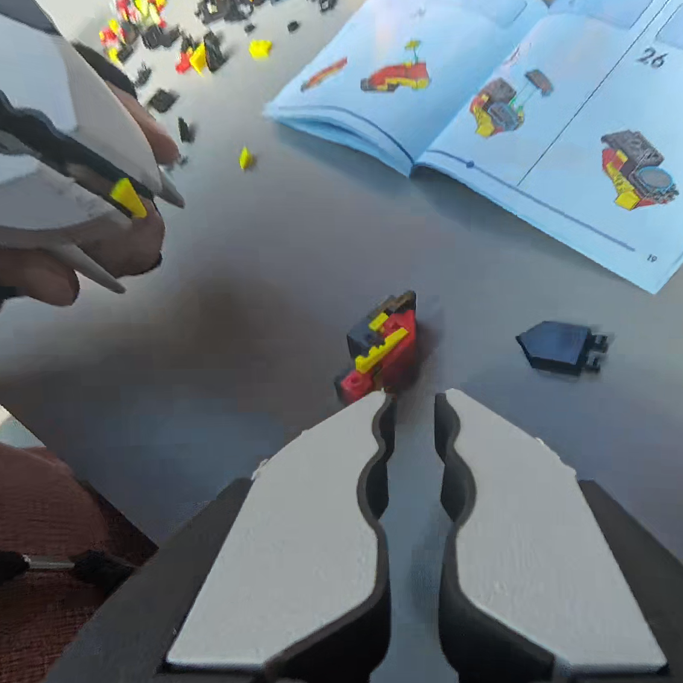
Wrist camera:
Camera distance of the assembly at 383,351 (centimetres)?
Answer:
I'd estimate 17.4 centimetres.
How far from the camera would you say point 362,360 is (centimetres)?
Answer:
Roughly 17.4 centimetres.
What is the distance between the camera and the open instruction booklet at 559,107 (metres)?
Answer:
Looks like 0.197 metres.
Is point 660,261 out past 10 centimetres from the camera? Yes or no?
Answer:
Yes.
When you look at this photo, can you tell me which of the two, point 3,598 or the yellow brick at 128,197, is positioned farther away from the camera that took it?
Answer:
Point 3,598 is farther.
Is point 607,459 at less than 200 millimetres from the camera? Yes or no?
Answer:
Yes.
